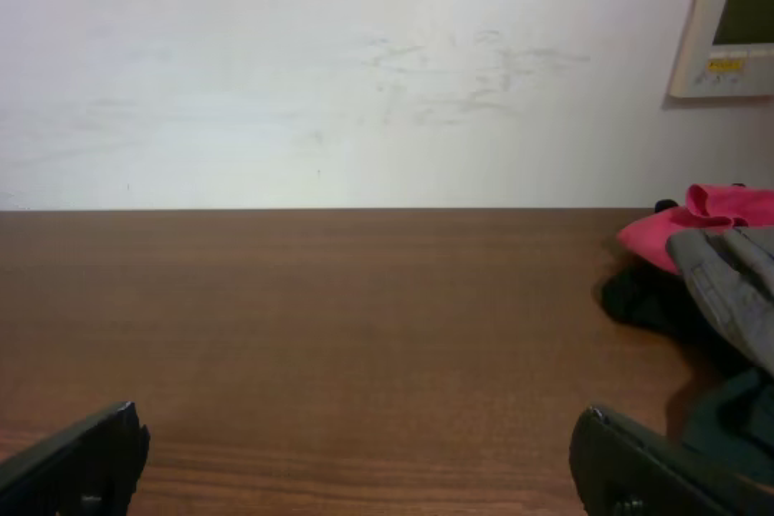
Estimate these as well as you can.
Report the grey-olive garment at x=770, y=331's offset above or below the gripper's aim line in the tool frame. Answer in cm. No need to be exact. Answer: 10 centimetres down.
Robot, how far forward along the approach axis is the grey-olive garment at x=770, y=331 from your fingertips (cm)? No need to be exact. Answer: 19 centimetres.
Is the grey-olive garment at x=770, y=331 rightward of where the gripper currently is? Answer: yes
